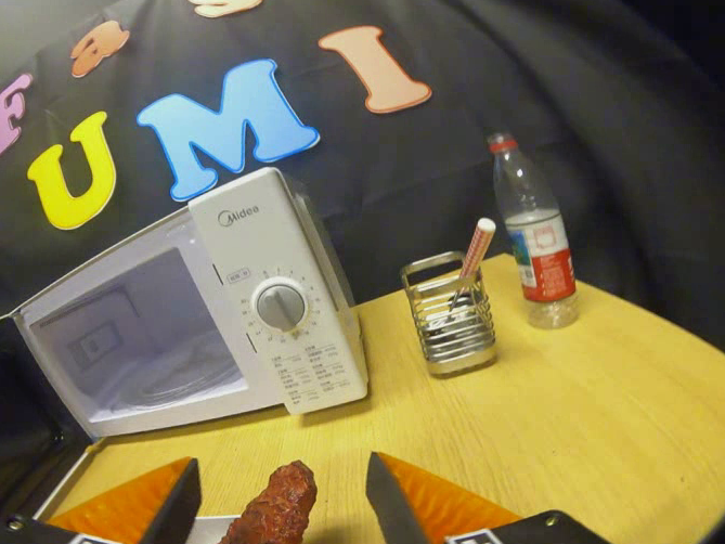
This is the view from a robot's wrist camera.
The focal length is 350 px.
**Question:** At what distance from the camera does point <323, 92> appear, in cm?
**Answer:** 66.9

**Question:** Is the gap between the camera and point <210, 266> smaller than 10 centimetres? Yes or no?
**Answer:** no

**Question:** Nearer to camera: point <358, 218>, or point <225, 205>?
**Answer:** point <225, 205>

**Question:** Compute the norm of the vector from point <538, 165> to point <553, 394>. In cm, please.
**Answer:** 61.6

